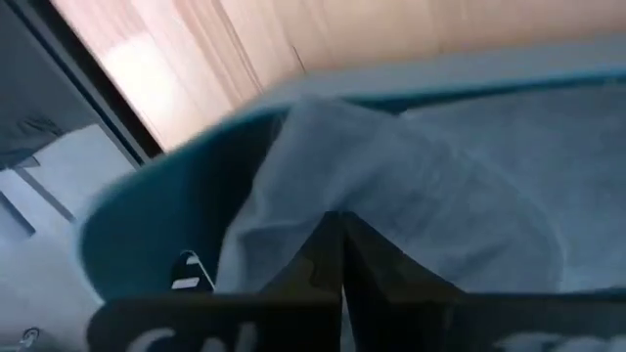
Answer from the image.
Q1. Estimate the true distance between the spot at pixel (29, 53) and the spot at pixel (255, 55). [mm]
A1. About 143 millimetres

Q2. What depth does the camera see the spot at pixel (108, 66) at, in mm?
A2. About 184 millimetres

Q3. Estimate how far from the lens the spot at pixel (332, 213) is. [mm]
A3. About 100 millimetres

